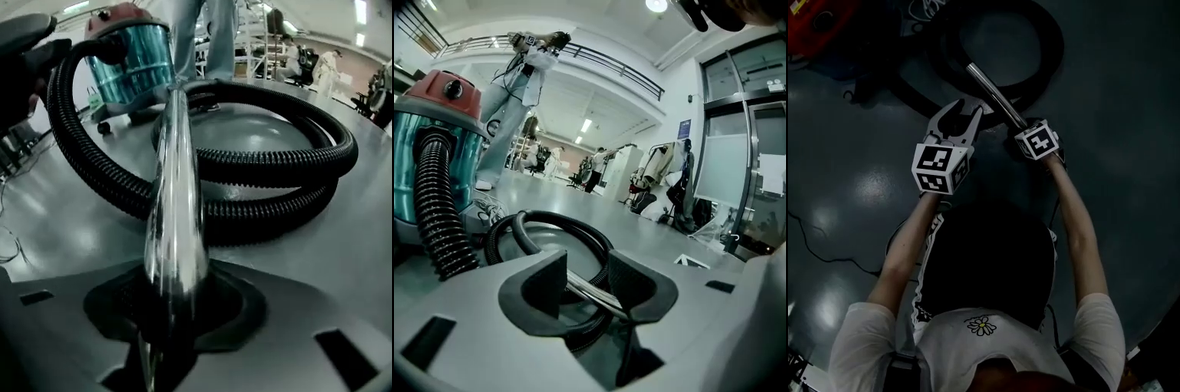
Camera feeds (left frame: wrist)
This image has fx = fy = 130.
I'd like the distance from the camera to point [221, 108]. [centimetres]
40.7 centimetres.
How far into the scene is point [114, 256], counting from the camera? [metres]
0.128 metres.
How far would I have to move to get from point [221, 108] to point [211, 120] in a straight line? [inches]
5.1 inches.
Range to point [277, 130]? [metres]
0.289 metres.
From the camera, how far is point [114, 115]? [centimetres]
35.2 centimetres.
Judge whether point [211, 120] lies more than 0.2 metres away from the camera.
Yes.
